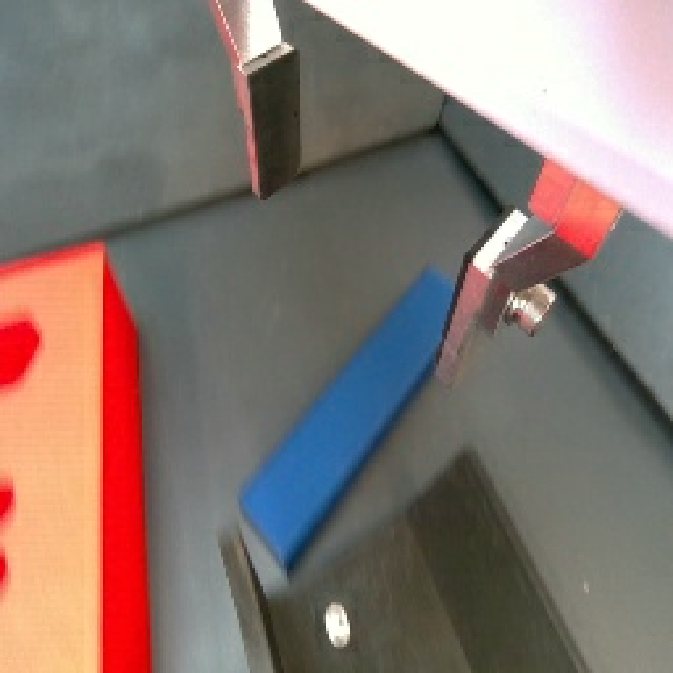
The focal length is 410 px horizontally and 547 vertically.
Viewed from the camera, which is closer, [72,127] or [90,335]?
[90,335]

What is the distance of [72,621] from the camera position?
13.5 centimetres

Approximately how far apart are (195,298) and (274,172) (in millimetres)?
113

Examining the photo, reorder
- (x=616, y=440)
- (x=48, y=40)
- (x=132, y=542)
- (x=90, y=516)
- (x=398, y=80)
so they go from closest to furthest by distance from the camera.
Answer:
(x=90, y=516)
(x=132, y=542)
(x=616, y=440)
(x=48, y=40)
(x=398, y=80)

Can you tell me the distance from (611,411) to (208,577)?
0.224 metres

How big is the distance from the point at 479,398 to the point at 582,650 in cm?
9.8

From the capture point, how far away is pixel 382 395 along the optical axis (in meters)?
0.209

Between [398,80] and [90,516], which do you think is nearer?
[90,516]

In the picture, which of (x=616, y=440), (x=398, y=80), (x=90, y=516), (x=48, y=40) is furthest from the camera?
(x=398, y=80)

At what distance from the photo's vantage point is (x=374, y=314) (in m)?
0.259

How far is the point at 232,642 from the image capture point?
176 mm

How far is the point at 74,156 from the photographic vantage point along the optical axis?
0.269 metres

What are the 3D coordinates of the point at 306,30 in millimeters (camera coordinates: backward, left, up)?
(-300, 16, 170)

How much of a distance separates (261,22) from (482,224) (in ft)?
0.673

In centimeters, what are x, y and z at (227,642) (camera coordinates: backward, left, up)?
(-17.6, 4.4, -9.8)

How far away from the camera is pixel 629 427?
0.225 meters

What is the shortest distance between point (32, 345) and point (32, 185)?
0.112 m

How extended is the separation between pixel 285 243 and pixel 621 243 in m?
0.210

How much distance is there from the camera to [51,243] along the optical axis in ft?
0.894

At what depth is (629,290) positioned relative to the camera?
0.778ft

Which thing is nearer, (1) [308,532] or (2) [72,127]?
(1) [308,532]

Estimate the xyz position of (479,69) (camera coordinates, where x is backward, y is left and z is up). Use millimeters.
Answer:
(-72, -27, 36)

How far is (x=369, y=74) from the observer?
0.318 meters
